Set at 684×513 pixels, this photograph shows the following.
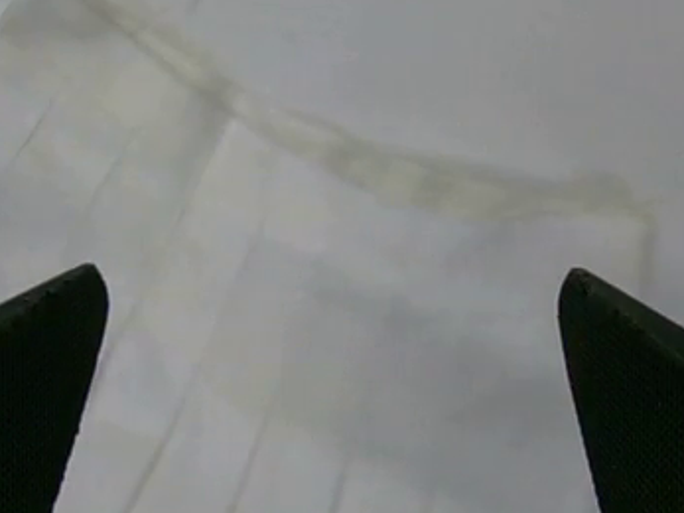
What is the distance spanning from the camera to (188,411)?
0.367 metres

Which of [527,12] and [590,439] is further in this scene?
[527,12]

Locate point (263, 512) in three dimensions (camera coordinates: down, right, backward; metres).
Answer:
(0.119, -0.037, -0.375)

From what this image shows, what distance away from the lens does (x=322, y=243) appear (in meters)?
0.370

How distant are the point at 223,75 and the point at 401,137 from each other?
3.54 inches

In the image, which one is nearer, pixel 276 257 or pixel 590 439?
pixel 590 439

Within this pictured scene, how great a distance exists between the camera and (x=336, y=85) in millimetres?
368

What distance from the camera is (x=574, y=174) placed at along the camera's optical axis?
14.69 inches

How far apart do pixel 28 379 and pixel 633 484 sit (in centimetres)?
8.9

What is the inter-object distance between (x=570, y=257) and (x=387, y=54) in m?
0.133

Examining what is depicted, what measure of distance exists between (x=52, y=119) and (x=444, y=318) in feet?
0.684

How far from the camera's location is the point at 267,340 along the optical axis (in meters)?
0.368

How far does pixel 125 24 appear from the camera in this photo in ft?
1.192

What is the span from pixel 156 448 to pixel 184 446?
13 mm

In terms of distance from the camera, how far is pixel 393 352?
1.226 ft

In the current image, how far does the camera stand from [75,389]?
13.7 cm

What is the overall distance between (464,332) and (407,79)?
12.4 centimetres

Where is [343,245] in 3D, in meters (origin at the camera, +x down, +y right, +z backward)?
(-0.006, 0.001, -0.371)

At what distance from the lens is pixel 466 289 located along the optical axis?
374 mm

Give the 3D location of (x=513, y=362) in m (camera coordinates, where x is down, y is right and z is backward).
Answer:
(0.050, 0.083, -0.376)

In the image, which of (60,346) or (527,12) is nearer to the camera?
(60,346)
